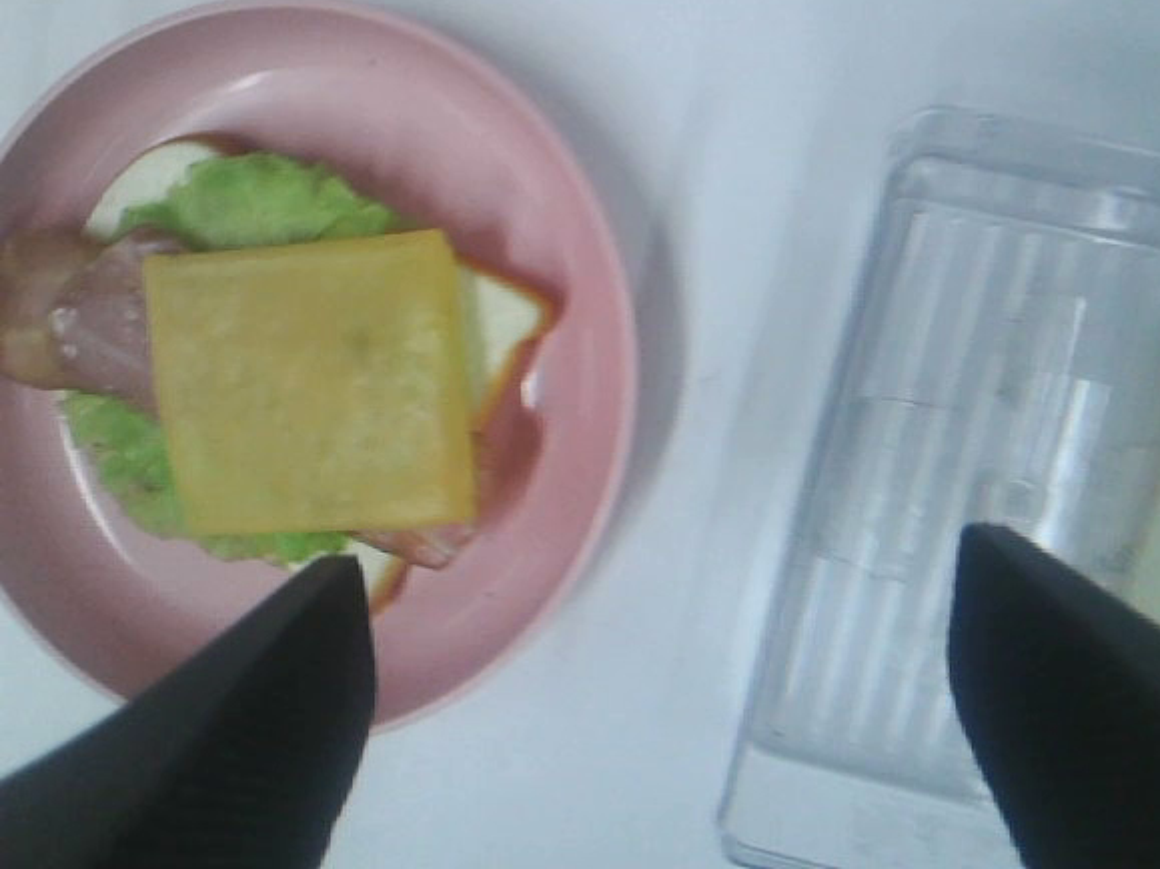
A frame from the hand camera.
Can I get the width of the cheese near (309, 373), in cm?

8.6 cm

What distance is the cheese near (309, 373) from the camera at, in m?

0.275 m

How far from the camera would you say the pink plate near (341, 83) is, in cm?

28.8 cm

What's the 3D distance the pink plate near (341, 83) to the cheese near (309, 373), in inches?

3.3 in

